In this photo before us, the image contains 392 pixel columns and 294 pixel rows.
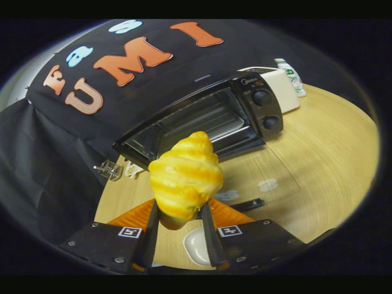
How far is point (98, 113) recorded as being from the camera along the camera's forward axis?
758 millimetres

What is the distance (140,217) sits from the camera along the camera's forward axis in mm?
89

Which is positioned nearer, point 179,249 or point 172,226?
point 172,226

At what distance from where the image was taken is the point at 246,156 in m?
0.30

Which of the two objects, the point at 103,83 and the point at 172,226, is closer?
the point at 172,226

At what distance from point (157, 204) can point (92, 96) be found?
945 mm

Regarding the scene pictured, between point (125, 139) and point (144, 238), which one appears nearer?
point (144, 238)

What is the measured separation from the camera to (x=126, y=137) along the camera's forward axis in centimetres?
27.1

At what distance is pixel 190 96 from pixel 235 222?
0.691 feet

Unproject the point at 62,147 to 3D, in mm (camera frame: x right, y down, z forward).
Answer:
(-1185, -11, 789)

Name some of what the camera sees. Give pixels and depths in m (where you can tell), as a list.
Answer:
- black toaster oven [202, 117]
- glass door [233, 146]
- round wooden table [328, 164]
- white box [283, 90]: 0.271 m
- small wire rack [110, 170]
- green label [293, 78]

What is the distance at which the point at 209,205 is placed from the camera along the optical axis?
11.7 cm

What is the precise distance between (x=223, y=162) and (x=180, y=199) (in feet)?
0.74

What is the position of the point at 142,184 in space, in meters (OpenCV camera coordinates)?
(-0.187, 0.152, 0.446)

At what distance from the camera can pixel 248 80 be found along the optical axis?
0.18 meters

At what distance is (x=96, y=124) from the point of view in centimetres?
82.7

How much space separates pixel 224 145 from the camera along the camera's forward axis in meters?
0.31

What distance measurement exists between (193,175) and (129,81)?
784mm
